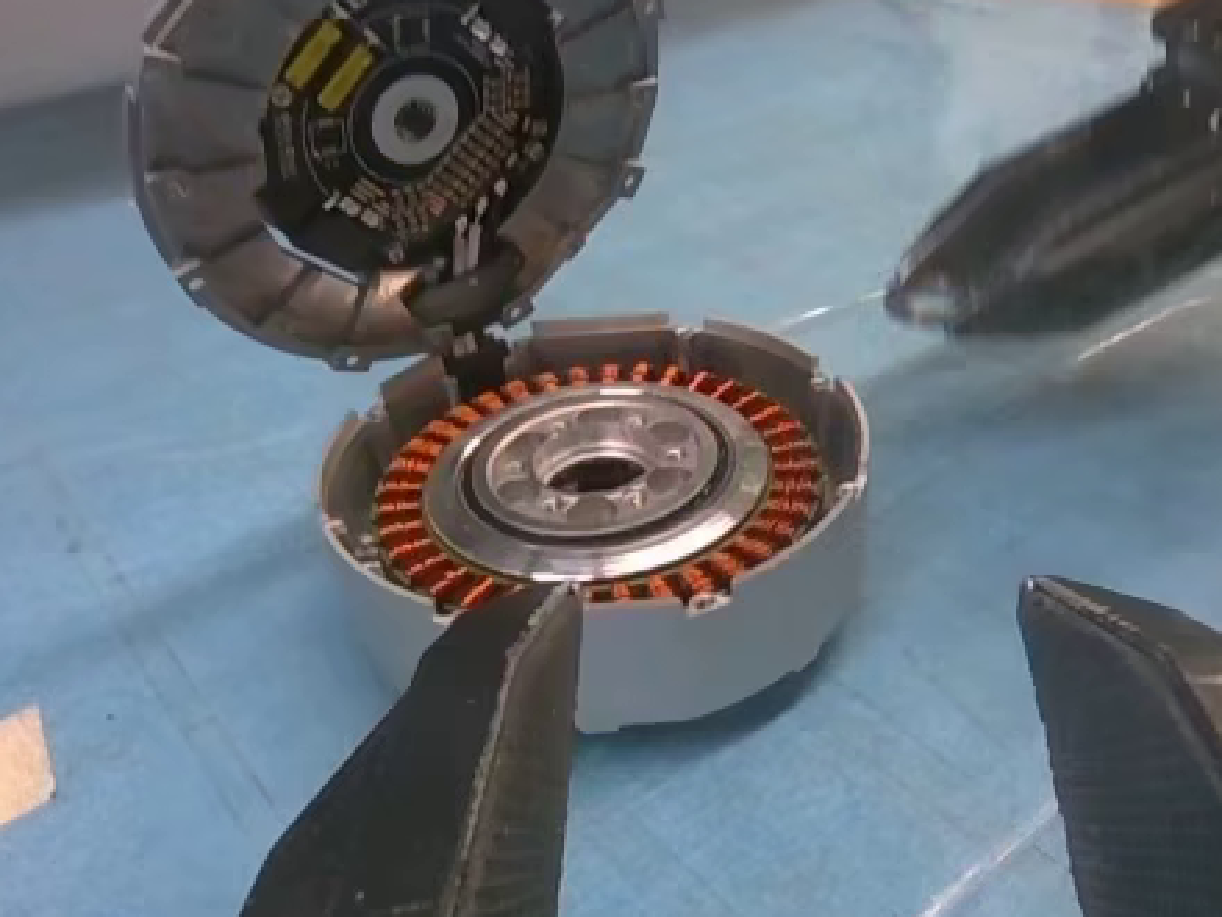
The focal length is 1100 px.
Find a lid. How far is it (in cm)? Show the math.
Location: (390, 98)
Edges: (129, 105), (651, 105)
Span in pixels = 651 − 129 = 522 px
Actual span ≈ 8.8 cm
Depth = focal length × actual span / span in pixels = 1100 × 8.8 / 522 = 18.5 cm
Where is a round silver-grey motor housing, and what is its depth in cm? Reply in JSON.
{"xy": [667, 659], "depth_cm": 16.3}
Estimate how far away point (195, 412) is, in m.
0.272
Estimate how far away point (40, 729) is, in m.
0.187
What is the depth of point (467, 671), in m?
0.083
